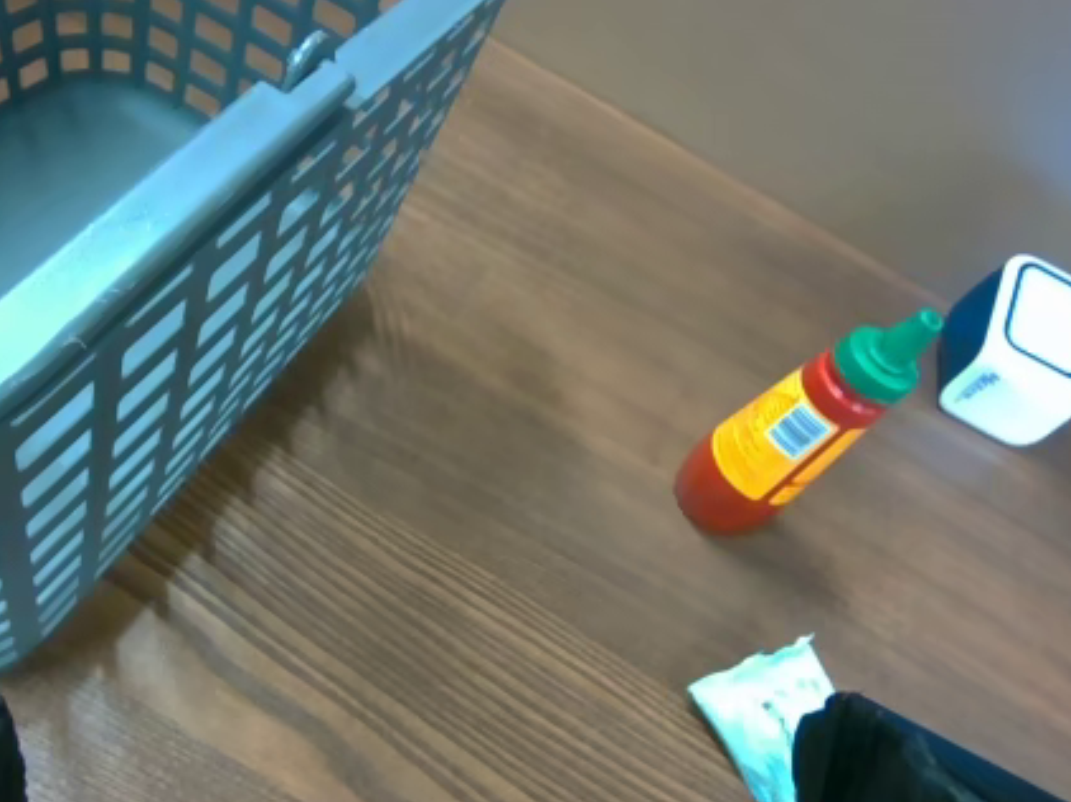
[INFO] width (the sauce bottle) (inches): 1.9
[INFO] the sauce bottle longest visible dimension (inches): 7.0
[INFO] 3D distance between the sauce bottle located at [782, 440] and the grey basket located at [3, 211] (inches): 17.5
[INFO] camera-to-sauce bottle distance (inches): 17.4
